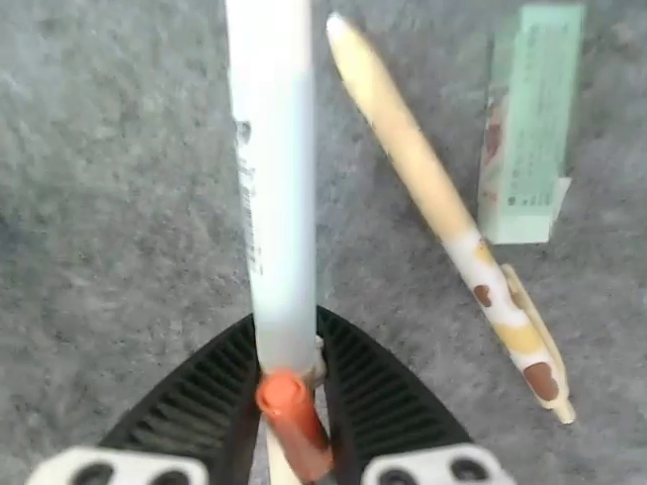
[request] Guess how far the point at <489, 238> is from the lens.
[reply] 13.2 cm.
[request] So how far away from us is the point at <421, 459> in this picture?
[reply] 7.6 cm.
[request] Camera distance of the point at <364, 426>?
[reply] 8.8 cm.
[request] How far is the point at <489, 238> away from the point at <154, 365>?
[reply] 11.1 cm.
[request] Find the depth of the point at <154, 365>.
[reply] 14.6 cm.
